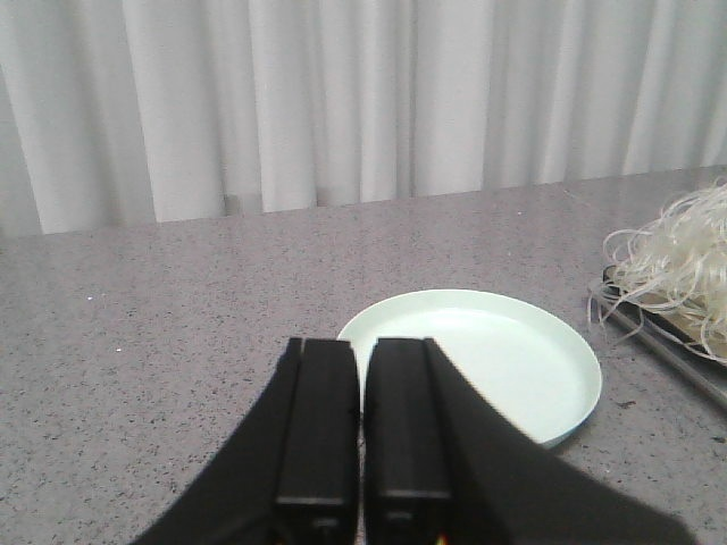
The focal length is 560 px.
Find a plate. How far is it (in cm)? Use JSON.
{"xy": [520, 357], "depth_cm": 41.9}
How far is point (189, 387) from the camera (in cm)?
40.3
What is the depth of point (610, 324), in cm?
46.0
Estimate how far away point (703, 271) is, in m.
0.39
